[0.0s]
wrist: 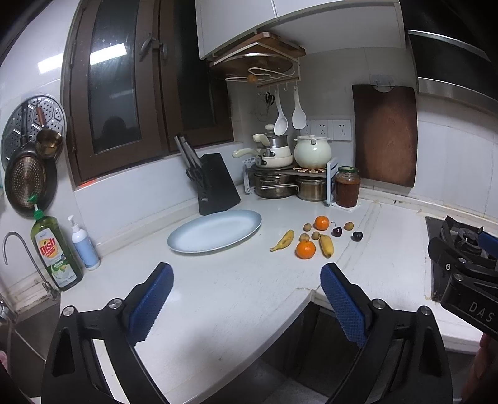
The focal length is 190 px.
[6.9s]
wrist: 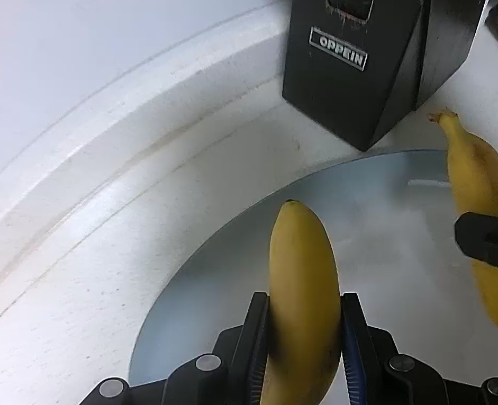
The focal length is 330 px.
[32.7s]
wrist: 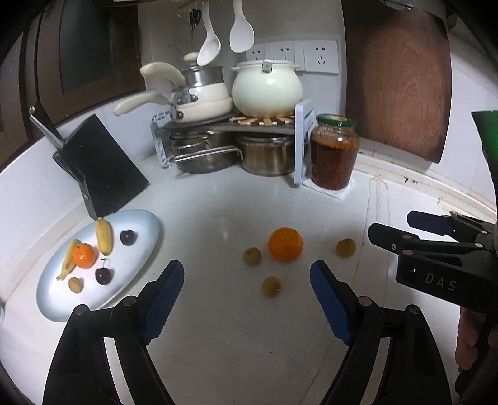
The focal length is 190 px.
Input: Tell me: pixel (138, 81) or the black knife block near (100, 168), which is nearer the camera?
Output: black knife block near (100, 168)
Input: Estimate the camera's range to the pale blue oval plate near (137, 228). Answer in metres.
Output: 0.317
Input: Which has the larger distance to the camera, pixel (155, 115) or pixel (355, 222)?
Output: pixel (155, 115)
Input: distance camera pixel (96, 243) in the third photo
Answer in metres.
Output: 0.294
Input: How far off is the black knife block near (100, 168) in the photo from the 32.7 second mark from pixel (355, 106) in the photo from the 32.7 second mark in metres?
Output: 0.582
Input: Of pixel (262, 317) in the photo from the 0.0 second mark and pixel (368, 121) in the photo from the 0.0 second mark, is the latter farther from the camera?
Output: yes
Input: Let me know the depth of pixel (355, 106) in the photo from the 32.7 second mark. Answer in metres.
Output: 0.338
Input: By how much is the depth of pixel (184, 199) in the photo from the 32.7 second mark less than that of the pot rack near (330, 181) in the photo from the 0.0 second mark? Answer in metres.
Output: 0.250
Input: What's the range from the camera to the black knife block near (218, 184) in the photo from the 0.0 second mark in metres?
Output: 0.712
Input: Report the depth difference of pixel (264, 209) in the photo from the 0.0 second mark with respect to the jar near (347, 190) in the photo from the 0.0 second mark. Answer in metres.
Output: 0.114
